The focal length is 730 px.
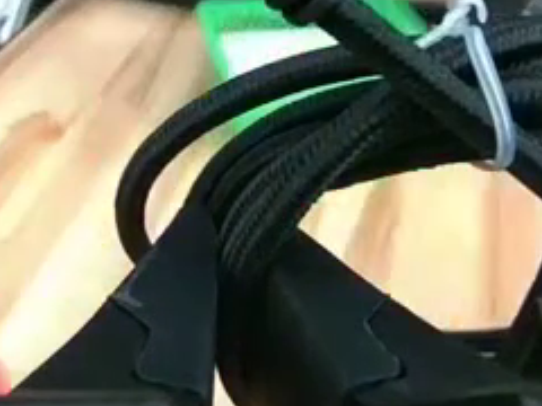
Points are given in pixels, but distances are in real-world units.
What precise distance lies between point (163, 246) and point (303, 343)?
0.025m

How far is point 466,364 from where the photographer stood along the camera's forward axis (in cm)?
6.6

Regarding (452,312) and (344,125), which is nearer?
(344,125)

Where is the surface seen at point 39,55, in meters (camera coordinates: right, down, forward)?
(-0.181, -0.115, 0.549)

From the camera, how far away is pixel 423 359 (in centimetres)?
6.6

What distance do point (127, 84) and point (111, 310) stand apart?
18.80 inches

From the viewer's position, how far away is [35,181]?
440mm

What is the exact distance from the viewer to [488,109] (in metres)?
0.087

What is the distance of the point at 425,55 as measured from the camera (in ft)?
0.283

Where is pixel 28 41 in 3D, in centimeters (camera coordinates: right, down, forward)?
(-19.6, -13.0, 56.6)

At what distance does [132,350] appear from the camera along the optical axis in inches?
2.59

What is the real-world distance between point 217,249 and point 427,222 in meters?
0.379

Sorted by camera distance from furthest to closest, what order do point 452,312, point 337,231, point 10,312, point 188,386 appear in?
point 337,231, point 452,312, point 10,312, point 188,386

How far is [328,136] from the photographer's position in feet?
0.295

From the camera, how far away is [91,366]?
63mm

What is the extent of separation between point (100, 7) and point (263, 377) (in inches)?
22.89

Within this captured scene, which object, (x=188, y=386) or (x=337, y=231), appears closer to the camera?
(x=188, y=386)
